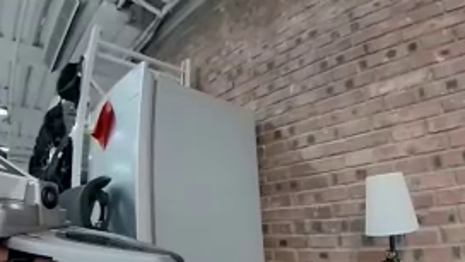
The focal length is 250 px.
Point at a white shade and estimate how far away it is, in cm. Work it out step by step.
Position in the image: (390, 213)
Endpoints: (366, 204), (411, 204)
Size in the image = 411 - 366 = 45 px
Actual size ≈ 13.2 cm
Distance from the camera = focal length × actual size / size in the image = 250 × 13.2 / 45 = 73.3 cm
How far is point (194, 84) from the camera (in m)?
1.665
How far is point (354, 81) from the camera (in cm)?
97.7
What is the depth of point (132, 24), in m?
1.963
